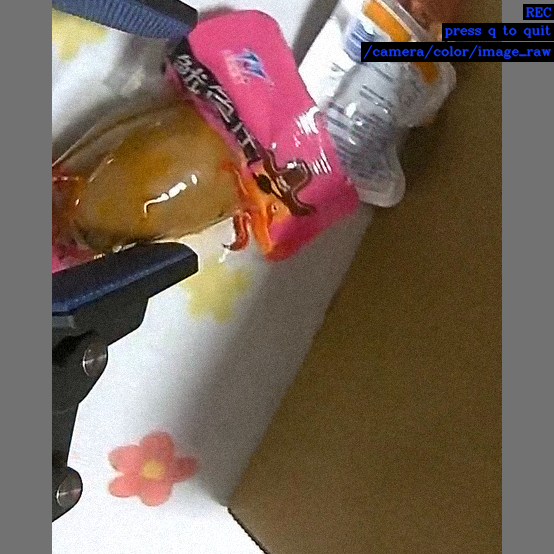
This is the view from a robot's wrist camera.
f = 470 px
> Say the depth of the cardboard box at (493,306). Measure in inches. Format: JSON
{"estimate_in": 5.3}
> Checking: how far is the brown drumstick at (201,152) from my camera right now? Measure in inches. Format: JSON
{"estimate_in": 4.6}
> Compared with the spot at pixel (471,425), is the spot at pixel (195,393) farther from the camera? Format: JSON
{"estimate": true}
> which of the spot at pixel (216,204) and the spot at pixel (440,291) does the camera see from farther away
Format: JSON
{"estimate": "spot at pixel (440,291)"}
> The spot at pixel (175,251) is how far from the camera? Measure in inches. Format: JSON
{"estimate_in": 4.5}
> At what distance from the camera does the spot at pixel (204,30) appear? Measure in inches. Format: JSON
{"estimate_in": 5.2}
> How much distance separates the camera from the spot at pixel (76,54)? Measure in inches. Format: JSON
{"estimate_in": 5.0}
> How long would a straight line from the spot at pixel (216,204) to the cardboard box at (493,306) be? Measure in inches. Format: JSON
{"estimate_in": 3.4}
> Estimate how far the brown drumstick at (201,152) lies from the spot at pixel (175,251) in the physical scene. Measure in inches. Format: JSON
{"estimate_in": 1.0}
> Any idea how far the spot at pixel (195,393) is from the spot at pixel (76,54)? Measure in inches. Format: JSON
{"estimate_in": 4.9}
